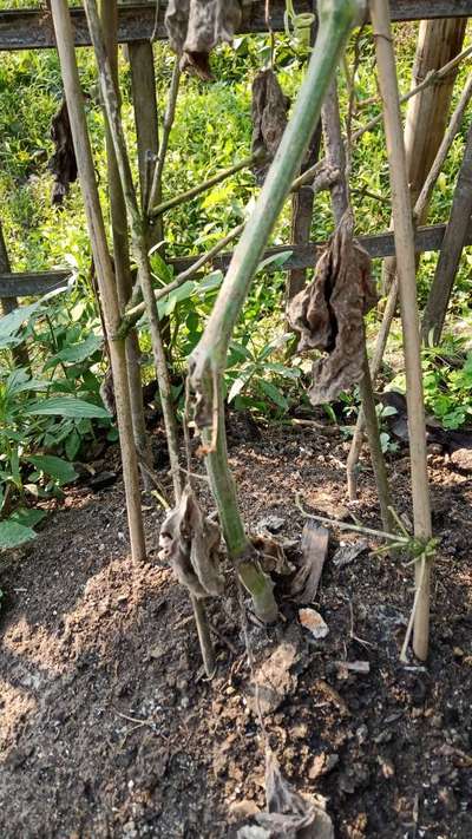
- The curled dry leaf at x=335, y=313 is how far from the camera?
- Maybe 85.0 centimetres.
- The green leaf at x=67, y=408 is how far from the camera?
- Maybe 119.9 centimetres.
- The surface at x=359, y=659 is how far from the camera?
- Maybe 101.6 centimetres.
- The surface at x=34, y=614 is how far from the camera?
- Maybe 116.0 centimetres.
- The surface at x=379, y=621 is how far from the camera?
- Maybe 104.2 centimetres.
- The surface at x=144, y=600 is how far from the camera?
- Maybe 110.5 centimetres.
